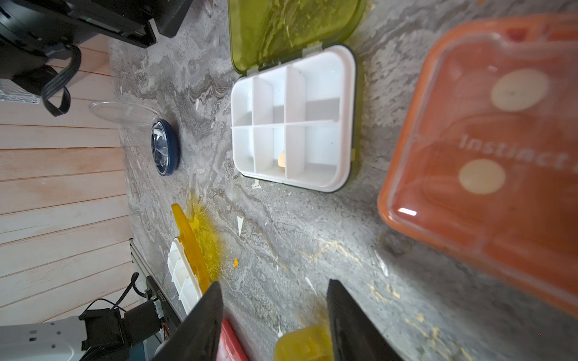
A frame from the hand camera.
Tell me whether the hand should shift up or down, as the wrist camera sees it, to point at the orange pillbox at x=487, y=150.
up
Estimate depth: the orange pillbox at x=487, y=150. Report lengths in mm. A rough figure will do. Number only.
65
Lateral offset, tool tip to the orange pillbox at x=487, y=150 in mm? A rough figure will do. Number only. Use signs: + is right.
+67
